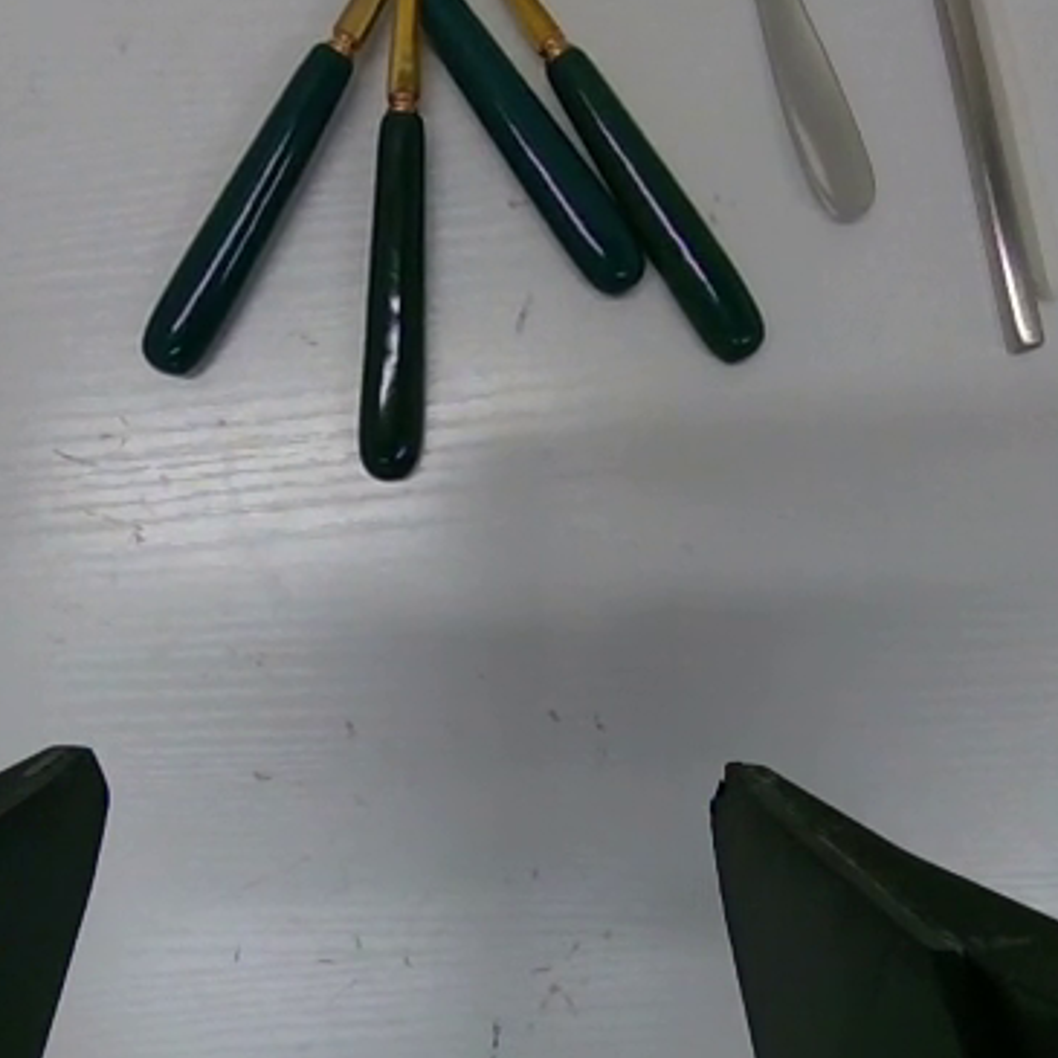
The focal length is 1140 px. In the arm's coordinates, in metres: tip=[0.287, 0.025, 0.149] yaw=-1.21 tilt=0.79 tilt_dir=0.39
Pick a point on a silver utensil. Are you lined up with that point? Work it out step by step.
Silver utensil: pixel (815, 108)
Going straight down, the gripper lands at: (441, 668)
Error right in the image ≈ 0.088 m
Error up in the image ≈ 0.132 m
Image right, in the arm's axes = (cos(yaw), sin(yaw)) = (cos(-1.21), sin(-1.21)) = (0.353, -0.936)
Image up, in the arm's axes = (-sin(yaw), cos(yaw)) = (0.936, 0.353)
Move = error right × image right + error up × image up = 0.088 × (0.353, -0.936) + 0.132 × (0.936, 0.353) = (0.155, -0.036) m
Goal = tip + move = (0.287, 0.025) + (0.155, -0.036) = (0.442, -0.011) m
Length of the move = √(0.155² + (-0.036)²) = 0.159 m
Lined up (within 0.02 m)? 0.159 ≥ 0.02, so no
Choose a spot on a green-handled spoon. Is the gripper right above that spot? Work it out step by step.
Green-handled spoon: pixel (198, 302)
Going straight down, the gripper lands at: (441, 668)
Error right in the image ≈ -0.056 m
Error up in the image ≈ 0.087 m
Image right, in the arm's axes = (cos(yaw), sin(yaw)) = (cos(-1.21), sin(-1.21)) = (0.353, -0.936)
Image up, in the arm's axes = (-sin(yaw), cos(yaw)) = (0.936, 0.353)
Move = error right × image right + error up × image up = -0.056 × (0.353, -0.936) + 0.087 × (0.936, 0.353) = (0.062, 0.083) m
Goal = tip + move = (0.287, 0.025) + (0.062, 0.083) = (0.349, 0.108) m
Length of the move = √(0.062² + 0.083²) = 0.104 m
Lined up (within 0.02 m)? 0.104 ≥ 0.02, so no
